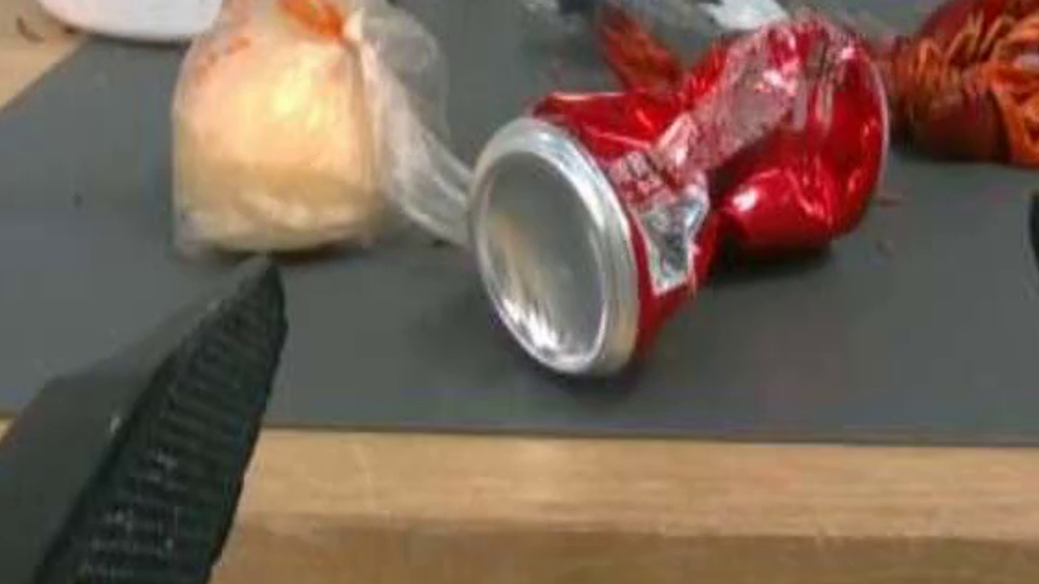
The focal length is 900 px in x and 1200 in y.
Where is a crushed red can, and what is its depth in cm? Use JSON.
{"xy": [611, 196], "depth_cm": 21.6}
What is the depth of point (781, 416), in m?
0.238
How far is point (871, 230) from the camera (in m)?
0.317
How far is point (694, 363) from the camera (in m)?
0.253
